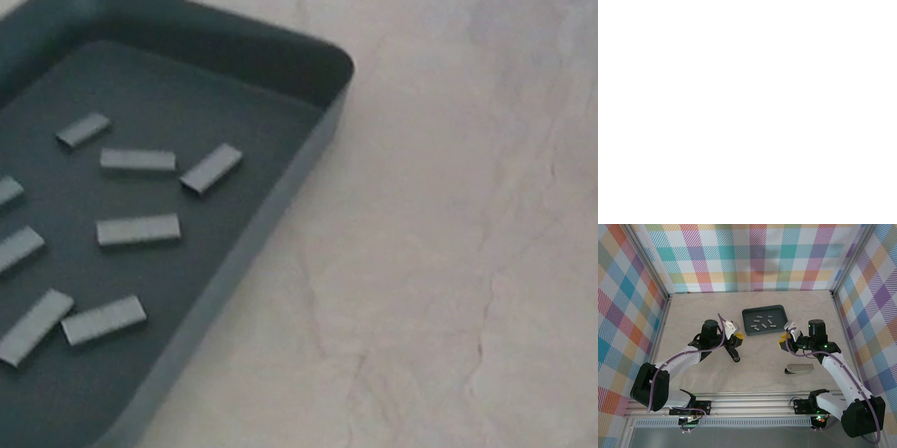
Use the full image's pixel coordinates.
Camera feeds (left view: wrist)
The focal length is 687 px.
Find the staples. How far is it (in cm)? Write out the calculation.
Pixel: (138, 229)
Edges: (96, 235), (179, 226)
Span in pixels = sqrt((179 - 96)^2 + (235 - 226)^2) = 83 px
Actual span: about 3.7 cm
Distance = focal length * actual span / span in pixels = 687 * 3.7 / 83 = 30.6 cm
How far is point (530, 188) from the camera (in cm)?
39.0
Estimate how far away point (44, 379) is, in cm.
27.4
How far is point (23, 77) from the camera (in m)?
0.38
